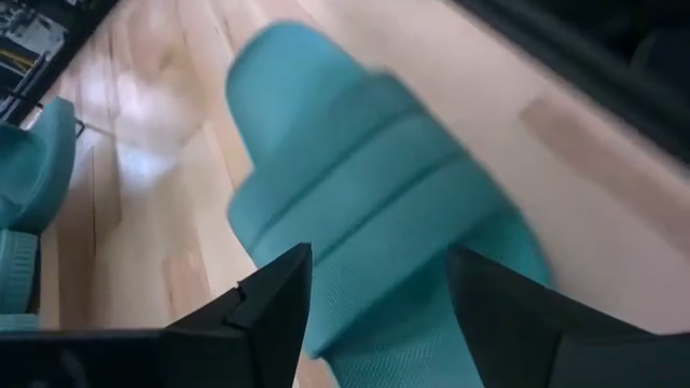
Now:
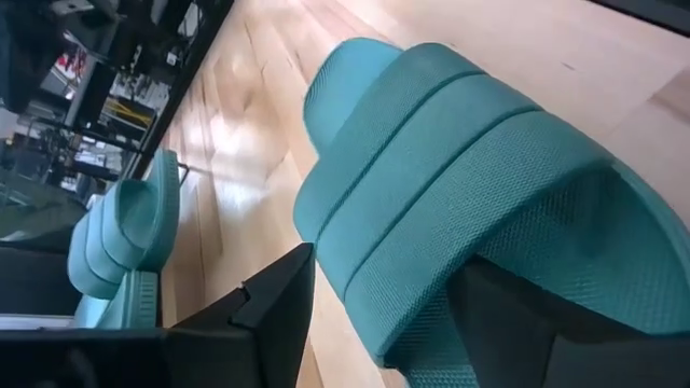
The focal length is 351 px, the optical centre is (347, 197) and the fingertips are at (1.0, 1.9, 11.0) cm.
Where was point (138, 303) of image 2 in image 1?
[10, 265]
